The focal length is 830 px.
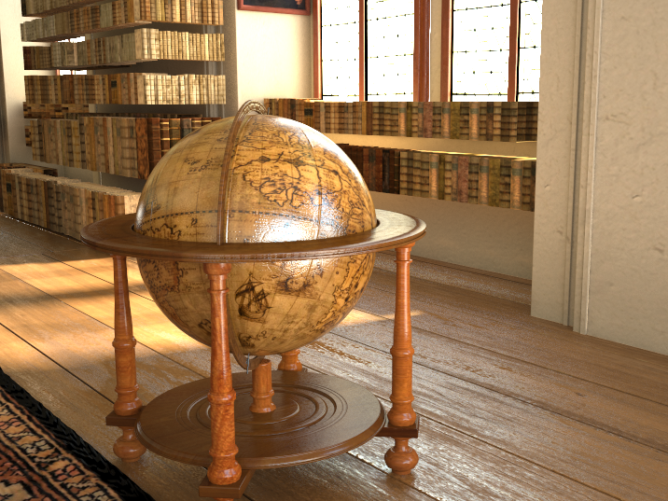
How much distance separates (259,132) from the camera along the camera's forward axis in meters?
2.88

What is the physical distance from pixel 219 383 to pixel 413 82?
5305 mm

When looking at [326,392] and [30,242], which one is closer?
[326,392]

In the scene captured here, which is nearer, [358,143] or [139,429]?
[139,429]

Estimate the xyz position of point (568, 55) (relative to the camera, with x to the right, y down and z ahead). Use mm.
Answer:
(1463, -1216, 5106)

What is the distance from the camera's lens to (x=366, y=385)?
4.24 meters

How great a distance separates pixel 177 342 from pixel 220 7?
4.22 metres

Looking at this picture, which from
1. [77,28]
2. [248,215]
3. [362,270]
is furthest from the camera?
[77,28]

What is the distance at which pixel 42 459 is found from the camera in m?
3.36

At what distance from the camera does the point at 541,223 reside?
5.42m

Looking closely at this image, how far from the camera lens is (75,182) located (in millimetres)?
9321

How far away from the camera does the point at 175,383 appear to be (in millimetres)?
4315

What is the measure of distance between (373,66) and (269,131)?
17.4 ft

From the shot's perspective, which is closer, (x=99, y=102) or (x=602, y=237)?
(x=602, y=237)

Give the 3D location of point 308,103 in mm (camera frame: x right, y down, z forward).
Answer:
(-239, -1389, 7827)

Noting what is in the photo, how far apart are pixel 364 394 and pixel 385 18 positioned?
5173mm

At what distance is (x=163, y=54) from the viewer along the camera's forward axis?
784cm

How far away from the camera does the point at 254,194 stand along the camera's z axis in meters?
2.74

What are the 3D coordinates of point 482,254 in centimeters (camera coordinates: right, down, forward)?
(129, 3, 713)

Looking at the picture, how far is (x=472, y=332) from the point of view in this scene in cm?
519

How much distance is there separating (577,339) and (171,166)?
3077 millimetres

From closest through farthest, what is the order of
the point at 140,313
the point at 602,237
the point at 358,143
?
1. the point at 602,237
2. the point at 140,313
3. the point at 358,143

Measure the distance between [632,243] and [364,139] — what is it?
3909 mm
